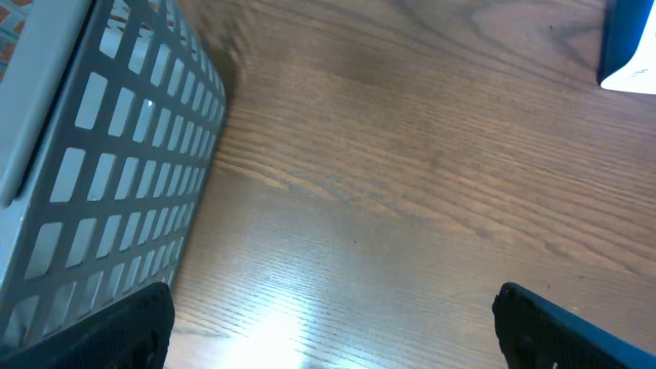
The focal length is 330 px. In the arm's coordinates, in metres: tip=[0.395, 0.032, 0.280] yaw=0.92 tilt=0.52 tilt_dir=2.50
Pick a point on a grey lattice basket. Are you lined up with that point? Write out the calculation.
Grey lattice basket: pixel (108, 137)
Going straight down, the gripper lands at: (328, 230)
Gap right in the image ≈ -0.119 m
Gap up in the image ≈ 0.063 m
Image right, in the arm's axes = (cos(yaw), sin(yaw)) = (cos(0.92), sin(0.92)) = (0.606, 0.796)
Image up, in the arm's axes = (-sin(yaw), cos(yaw)) = (-0.796, 0.606)
Move = gap right × image right + gap up × image up = -0.119 × (0.606, 0.796) + 0.063 × (-0.796, 0.606) = (-0.122, -0.057) m
Target = tip + move = (0.395, 0.032) + (-0.122, -0.057) = (0.273, -0.025) m
Distance to move = √((-0.122)² + (-0.057)²) = 0.135 m
Lined up (within 0.02 m)? 0.135 ≥ 0.02, so no
